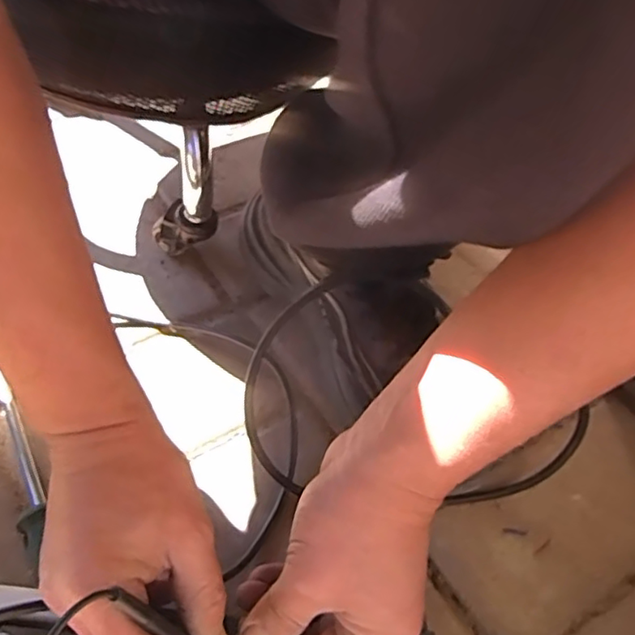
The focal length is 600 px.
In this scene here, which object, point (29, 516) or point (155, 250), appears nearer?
point (29, 516)

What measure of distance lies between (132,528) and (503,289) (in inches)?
7.04

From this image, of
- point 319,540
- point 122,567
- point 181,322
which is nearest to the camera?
point 122,567

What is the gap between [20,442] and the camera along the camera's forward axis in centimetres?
36.9

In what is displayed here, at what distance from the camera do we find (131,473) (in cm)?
24.9

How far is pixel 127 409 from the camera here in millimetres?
262

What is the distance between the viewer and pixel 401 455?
25.7cm

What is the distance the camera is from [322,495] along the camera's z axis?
267mm

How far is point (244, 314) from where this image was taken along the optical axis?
471mm

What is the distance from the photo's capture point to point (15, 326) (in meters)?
0.237

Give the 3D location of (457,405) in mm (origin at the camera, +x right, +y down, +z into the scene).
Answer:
(56, 36, 251)

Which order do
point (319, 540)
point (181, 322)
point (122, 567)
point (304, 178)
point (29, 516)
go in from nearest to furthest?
1. point (122, 567)
2. point (319, 540)
3. point (304, 178)
4. point (29, 516)
5. point (181, 322)

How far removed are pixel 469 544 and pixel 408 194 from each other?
24.6 centimetres

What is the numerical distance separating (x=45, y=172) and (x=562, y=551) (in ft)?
1.169

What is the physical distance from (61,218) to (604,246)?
211 mm

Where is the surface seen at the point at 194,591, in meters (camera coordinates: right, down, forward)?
(-0.054, 0.120, 0.256)

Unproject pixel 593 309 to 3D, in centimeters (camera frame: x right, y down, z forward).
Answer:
(9.8, -0.3, 22.9)

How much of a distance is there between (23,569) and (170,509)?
0.508ft

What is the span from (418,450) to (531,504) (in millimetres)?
181

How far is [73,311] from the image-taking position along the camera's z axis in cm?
25.2

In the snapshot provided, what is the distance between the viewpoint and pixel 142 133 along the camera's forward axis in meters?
0.584

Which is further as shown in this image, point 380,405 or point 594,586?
point 594,586

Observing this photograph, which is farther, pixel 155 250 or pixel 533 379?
pixel 155 250
